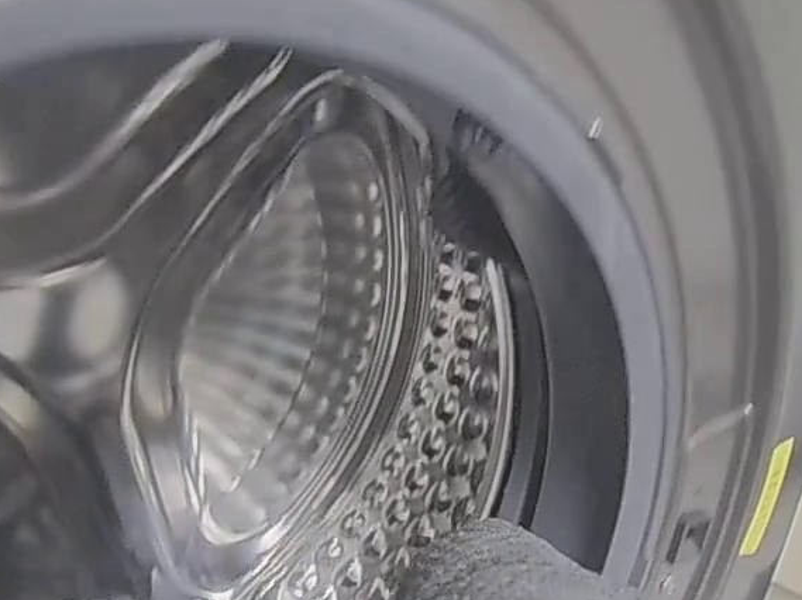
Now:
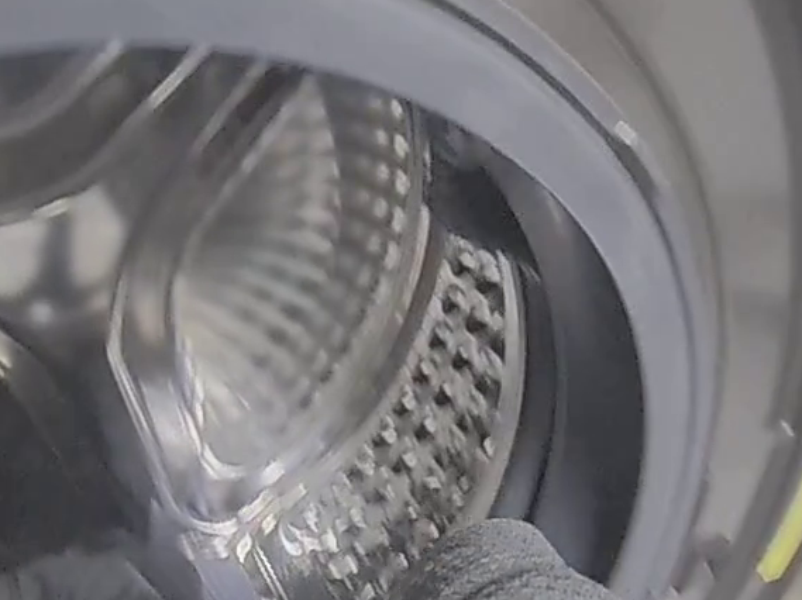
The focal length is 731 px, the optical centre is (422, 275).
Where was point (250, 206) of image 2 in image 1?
[245, 274]
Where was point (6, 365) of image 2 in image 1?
[21, 423]
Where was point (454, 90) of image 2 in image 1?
[473, 96]
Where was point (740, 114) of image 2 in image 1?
[680, 128]
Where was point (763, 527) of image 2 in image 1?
[738, 504]
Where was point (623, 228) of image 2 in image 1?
[601, 215]
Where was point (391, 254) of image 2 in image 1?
[373, 319]
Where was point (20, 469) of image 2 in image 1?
[25, 534]
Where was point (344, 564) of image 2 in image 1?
out of view
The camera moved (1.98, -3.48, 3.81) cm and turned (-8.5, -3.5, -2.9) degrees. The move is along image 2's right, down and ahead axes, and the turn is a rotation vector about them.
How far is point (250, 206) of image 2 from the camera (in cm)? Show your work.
In image 1: (245, 274)
Lens distortion: small
With the camera's turn undone = (245, 274) rotated by (8.5, 3.5, 2.9) degrees = (293, 158)
Shift in y = 158 − 206 = -48 px
Pixels from centre = 158 − 275 = -117 px
Depth = (focal length × move down − pixels from centre × move ahead) / shift = (731 × (-3.48) − (-117) × 3.81) / (-48) = (-2543.88 − (-445.77)) / (-48) = -2098.11 / (-48) = 43.7 cm
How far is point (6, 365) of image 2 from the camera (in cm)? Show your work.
In image 1: (21, 423)
Lens distortion: too large to triangulate
Depth ≈ 37.7 cm
